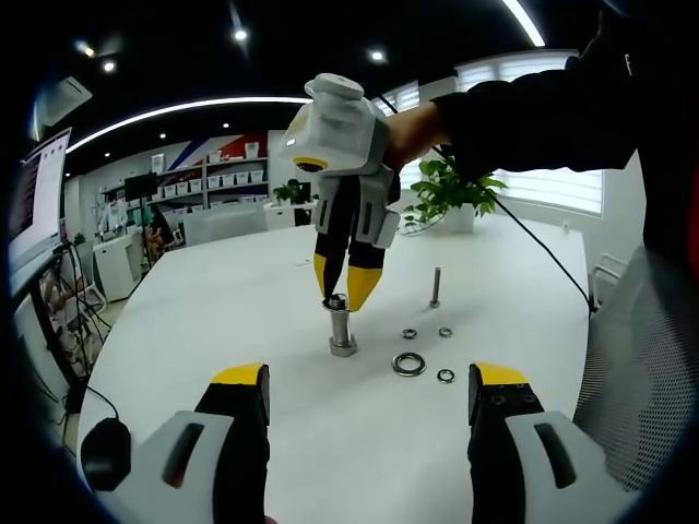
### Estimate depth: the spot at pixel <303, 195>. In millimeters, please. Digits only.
3449

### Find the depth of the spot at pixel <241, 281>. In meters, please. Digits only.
0.452

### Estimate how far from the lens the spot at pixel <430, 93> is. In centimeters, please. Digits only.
260.2

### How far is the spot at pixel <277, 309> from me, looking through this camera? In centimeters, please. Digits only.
33.9

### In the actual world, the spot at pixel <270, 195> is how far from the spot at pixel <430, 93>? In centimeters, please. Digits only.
414.1

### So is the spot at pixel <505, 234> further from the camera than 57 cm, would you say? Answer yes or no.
Yes

